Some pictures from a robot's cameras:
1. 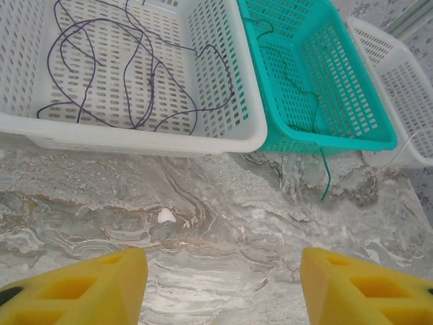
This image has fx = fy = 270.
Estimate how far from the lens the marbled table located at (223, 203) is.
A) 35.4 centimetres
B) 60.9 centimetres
A
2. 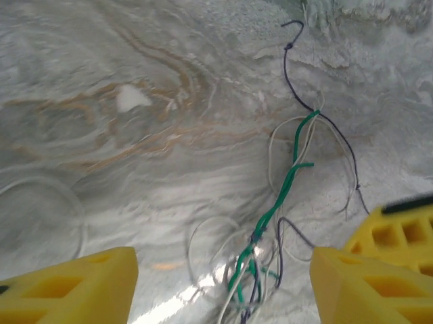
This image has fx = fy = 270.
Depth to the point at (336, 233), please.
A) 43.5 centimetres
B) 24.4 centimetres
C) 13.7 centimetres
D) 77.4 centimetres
B
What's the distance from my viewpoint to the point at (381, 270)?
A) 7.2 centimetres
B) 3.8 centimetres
A
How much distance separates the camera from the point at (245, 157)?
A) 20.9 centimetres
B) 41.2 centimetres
A
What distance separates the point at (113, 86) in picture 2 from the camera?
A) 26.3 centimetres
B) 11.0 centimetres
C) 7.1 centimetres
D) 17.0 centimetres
D
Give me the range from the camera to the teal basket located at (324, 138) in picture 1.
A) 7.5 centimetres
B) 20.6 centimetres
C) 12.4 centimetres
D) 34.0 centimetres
D
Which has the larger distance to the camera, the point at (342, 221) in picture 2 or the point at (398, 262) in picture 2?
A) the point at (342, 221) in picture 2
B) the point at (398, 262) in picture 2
A
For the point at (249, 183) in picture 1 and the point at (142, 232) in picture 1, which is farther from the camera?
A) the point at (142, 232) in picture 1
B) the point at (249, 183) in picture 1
B
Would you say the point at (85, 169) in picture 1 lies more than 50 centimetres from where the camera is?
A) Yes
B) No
B
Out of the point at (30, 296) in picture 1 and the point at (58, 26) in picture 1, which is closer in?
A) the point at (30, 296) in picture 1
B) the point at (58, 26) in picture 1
A
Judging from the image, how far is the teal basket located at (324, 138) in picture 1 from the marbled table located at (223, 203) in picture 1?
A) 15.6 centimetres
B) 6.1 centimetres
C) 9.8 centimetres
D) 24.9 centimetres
A
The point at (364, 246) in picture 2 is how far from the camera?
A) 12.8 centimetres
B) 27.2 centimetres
A
